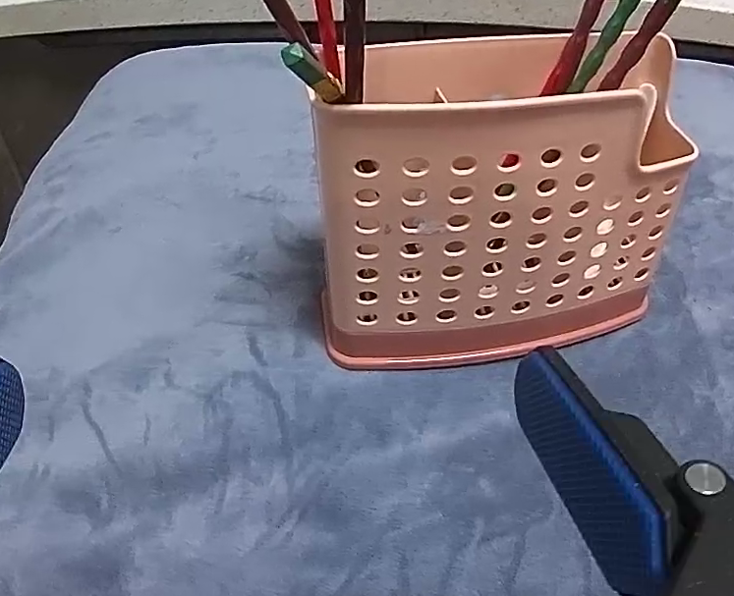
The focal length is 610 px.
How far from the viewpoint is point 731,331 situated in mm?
318

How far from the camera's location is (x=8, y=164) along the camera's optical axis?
0.663 m

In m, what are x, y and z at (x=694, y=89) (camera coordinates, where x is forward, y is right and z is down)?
(0.476, 0.310, -0.171)

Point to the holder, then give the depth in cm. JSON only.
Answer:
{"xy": [499, 219], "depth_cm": 25.4}

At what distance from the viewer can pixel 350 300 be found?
283mm

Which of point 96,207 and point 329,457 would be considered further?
point 96,207

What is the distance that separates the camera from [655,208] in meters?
0.271

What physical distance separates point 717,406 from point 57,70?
0.668 m

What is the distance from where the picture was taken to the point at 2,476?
0.844ft

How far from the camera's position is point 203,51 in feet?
1.684

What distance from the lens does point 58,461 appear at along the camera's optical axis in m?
0.267

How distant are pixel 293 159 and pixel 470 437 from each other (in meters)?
0.233

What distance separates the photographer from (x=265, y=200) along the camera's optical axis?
1.277ft

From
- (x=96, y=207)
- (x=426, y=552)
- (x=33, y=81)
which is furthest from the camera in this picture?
(x=33, y=81)

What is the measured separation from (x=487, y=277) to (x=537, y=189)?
49mm

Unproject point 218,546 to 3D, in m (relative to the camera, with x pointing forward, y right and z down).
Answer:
(0.250, -0.061, 0.114)

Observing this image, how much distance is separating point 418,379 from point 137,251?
0.620 ft

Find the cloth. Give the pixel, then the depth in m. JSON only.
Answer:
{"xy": [165, 523], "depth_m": 0.255}

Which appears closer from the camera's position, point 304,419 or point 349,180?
point 349,180
